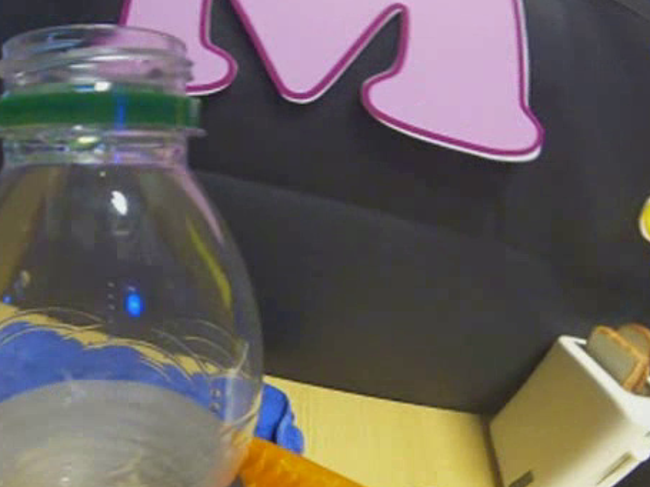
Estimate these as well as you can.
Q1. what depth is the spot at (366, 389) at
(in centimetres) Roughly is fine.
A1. 48 centimetres.

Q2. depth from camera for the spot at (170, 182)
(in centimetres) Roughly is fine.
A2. 8 centimetres.

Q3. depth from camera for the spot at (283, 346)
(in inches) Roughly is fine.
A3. 18 inches.

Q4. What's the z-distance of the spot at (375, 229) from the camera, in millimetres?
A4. 406 millimetres.

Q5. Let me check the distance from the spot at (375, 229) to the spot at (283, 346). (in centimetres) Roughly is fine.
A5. 16 centimetres.

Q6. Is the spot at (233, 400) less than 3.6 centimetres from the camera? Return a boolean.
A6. False

